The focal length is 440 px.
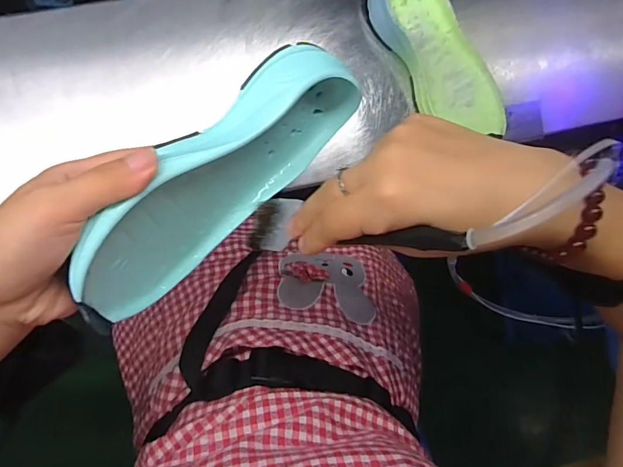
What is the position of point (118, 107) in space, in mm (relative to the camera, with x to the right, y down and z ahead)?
(-213, -139, 482)

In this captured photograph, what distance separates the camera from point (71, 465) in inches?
19.63

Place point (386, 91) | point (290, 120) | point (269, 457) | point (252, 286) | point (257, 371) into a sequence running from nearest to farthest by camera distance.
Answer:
point (269, 457) → point (290, 120) → point (257, 371) → point (252, 286) → point (386, 91)

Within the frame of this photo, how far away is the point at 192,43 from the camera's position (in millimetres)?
481

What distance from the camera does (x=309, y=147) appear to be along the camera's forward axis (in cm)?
31.2

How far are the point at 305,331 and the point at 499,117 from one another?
0.336m

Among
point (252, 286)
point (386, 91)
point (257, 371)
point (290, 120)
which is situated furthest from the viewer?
point (386, 91)

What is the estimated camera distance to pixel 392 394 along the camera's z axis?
39.6 cm

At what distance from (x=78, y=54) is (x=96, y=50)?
20mm

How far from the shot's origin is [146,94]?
48.4 centimetres

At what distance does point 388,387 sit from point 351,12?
41.6 centimetres

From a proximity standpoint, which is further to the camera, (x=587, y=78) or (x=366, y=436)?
(x=587, y=78)

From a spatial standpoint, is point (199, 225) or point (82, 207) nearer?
point (82, 207)

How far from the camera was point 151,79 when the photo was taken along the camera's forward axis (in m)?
0.481

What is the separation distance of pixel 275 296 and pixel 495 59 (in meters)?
0.398

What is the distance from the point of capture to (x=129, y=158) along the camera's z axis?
0.704 ft

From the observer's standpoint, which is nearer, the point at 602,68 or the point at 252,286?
the point at 252,286

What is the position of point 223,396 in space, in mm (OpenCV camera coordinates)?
(-71, 133, 355)

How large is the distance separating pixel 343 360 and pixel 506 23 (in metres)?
0.455

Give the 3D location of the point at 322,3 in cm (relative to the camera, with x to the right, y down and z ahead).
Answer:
(1.3, -26.6, 50.5)

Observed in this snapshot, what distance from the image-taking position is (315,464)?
25.4cm

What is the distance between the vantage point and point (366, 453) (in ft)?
0.874

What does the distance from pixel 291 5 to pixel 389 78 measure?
0.457 feet
